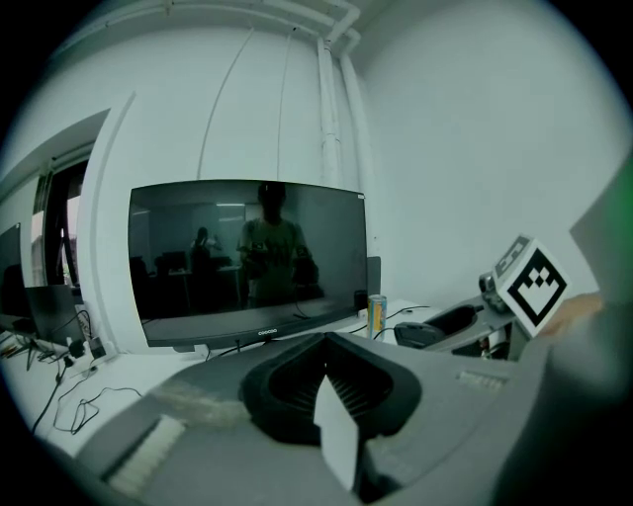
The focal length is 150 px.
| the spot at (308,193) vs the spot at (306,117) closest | the spot at (308,193) |
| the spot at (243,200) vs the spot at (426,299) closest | the spot at (243,200) |
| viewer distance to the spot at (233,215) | 28 centimetres |
